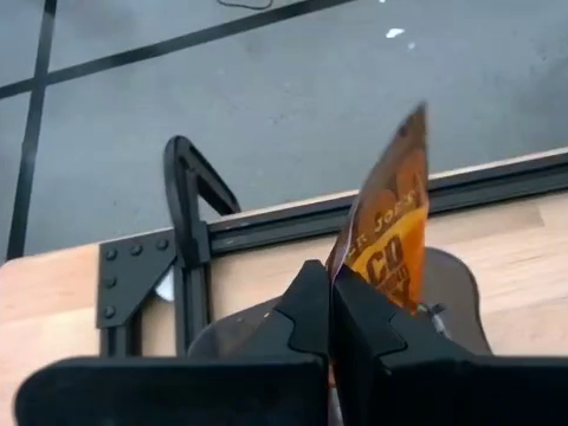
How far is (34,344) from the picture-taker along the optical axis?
11.18 inches

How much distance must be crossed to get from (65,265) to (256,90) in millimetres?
1160

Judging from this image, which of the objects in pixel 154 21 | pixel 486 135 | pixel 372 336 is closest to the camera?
pixel 372 336

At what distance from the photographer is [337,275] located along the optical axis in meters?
0.093

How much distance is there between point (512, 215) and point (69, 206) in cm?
144.5

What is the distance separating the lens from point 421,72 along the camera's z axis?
124.7 cm

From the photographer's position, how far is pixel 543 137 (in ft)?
3.581

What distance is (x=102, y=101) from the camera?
1.503m

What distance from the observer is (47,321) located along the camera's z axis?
0.289 m

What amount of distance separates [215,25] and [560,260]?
1557 mm

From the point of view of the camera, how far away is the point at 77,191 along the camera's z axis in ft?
4.519

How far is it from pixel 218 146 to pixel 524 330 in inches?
46.90

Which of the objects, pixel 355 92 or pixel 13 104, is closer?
pixel 355 92

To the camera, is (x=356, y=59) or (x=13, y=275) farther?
(x=356, y=59)

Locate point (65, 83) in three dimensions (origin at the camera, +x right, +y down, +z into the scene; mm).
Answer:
(-905, -537, 1585)

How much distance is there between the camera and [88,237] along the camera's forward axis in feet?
4.272

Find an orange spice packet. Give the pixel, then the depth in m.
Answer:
(388,225), 0.111 m

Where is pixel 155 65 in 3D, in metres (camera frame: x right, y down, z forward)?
(-0.504, -0.578, 1.506)
